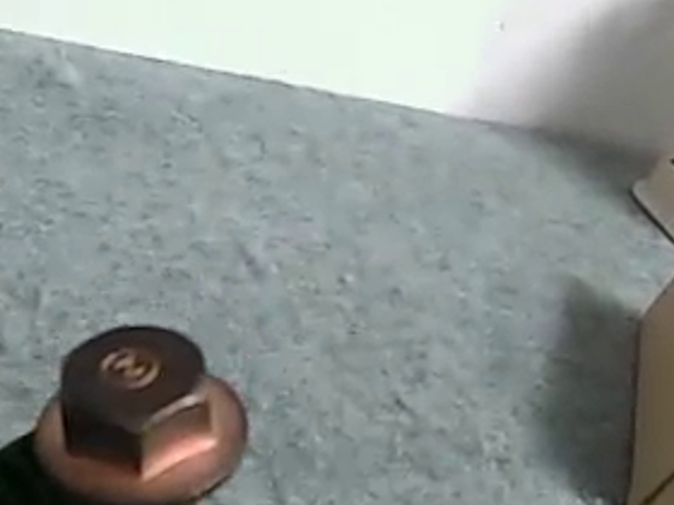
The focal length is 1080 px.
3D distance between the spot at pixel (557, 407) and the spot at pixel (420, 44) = 230 millimeters
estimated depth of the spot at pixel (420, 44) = 581 millimeters
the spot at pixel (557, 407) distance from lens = 429 millimeters
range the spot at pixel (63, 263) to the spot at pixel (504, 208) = 259 millimeters
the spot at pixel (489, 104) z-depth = 631 millimeters
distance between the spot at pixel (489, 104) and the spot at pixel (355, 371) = 283 millimeters
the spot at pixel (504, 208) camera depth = 554 millimeters
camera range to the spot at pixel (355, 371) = 389 millimeters
